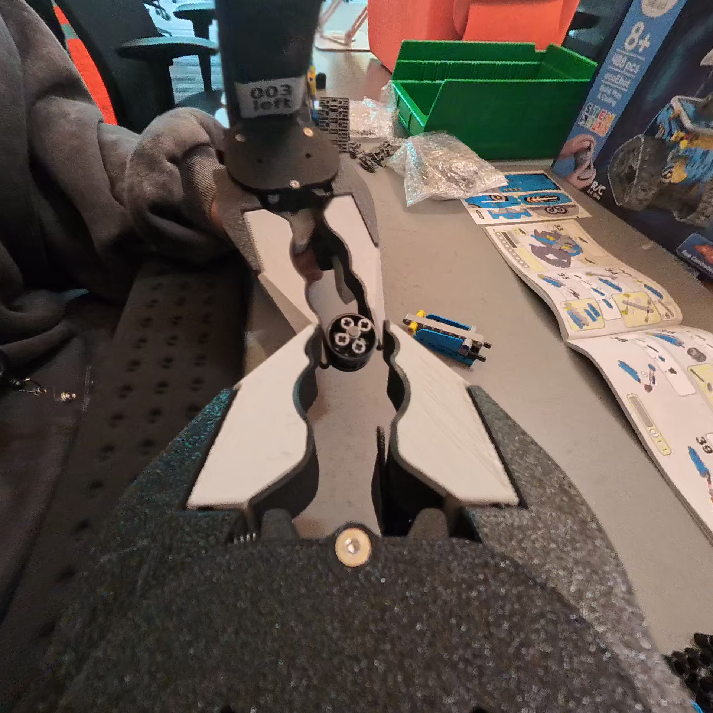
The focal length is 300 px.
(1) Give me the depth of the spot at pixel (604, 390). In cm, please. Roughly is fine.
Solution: Looks like 25cm.
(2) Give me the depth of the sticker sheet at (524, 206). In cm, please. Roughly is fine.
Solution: Looks like 41cm.
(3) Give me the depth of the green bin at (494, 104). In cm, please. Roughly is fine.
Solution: Looks like 42cm.
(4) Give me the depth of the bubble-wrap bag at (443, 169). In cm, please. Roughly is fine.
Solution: Looks like 38cm.
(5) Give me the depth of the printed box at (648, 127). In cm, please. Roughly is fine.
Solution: Looks like 35cm.
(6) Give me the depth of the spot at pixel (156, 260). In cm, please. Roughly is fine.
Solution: Looks like 28cm.
